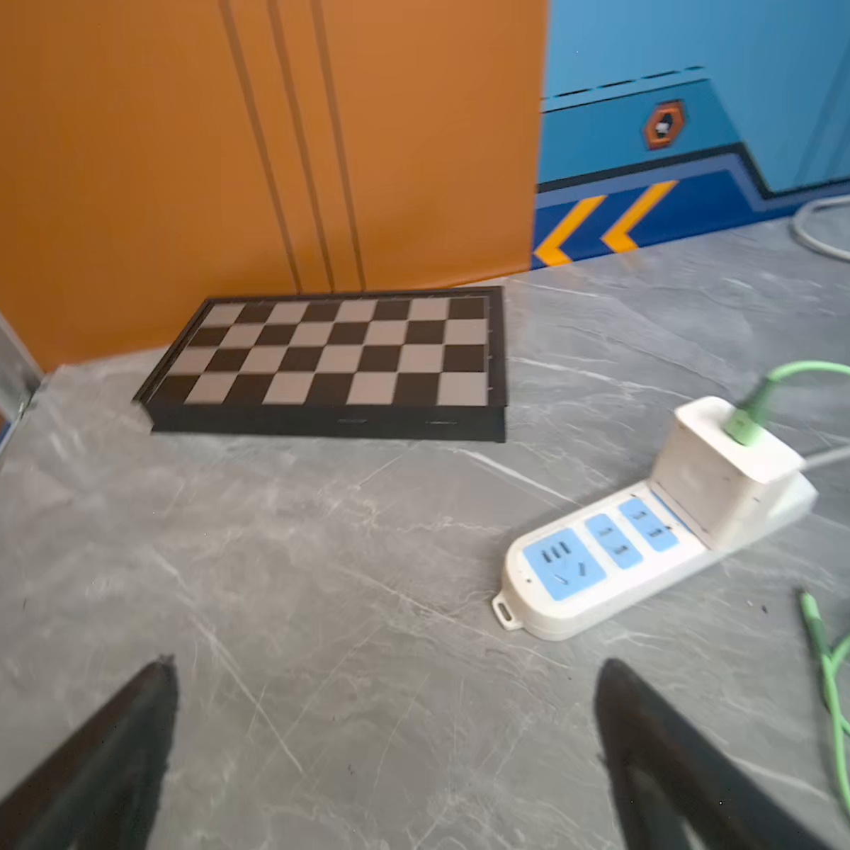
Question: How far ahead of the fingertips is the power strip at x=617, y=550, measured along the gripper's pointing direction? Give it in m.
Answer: Roughly 0.145 m.

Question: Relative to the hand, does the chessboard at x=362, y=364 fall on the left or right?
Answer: Left.

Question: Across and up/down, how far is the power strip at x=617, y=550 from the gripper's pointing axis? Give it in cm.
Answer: Right: 12.9 cm, down: 9.6 cm.

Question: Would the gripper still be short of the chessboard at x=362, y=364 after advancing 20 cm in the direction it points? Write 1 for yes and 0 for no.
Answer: 1

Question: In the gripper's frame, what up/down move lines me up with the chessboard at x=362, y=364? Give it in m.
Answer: Down: 0.056 m.

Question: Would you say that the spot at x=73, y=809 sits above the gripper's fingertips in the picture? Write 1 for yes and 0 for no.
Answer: 0.

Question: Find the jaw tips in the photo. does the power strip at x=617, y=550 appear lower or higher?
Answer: Higher.

